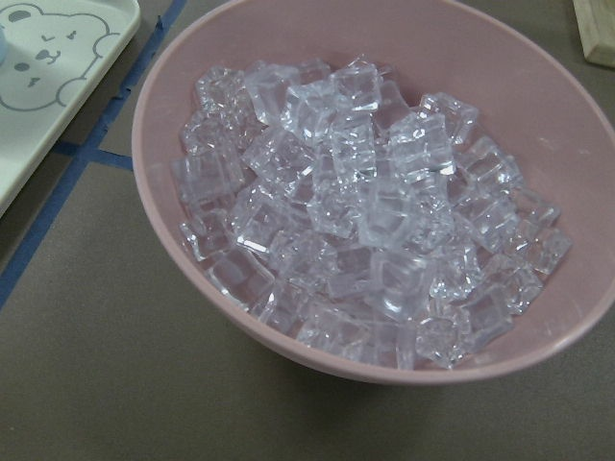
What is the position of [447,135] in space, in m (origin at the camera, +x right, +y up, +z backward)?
(0.068, 0.047, -0.218)

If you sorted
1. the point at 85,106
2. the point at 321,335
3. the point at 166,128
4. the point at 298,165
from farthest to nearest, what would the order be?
the point at 85,106 > the point at 298,165 > the point at 166,128 > the point at 321,335

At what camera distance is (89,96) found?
0.974ft

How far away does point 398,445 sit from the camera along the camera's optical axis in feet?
0.695

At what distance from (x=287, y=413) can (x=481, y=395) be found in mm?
100

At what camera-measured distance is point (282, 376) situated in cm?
22.1

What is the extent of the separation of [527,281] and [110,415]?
7.78 inches

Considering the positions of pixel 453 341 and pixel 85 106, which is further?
pixel 85 106

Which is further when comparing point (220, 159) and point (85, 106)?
point (85, 106)

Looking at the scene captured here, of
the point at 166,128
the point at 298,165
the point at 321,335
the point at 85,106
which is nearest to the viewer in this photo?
the point at 321,335

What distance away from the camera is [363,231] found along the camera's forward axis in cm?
20.4

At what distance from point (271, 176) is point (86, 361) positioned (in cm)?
12.6

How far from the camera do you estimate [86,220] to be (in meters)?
0.251

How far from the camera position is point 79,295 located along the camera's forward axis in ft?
0.755

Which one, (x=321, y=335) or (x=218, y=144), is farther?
(x=218, y=144)

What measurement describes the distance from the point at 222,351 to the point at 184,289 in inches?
1.56

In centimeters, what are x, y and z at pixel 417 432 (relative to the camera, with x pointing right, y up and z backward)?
(5.3, -9.6, -21.6)

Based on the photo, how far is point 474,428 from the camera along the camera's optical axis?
0.721 ft

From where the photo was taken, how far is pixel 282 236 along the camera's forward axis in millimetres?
199

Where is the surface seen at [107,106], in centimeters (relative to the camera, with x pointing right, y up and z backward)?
(-13.2, 8.4, -29.4)

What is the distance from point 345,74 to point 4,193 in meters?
0.192

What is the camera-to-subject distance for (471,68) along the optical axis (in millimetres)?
241

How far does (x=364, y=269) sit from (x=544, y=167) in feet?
0.352
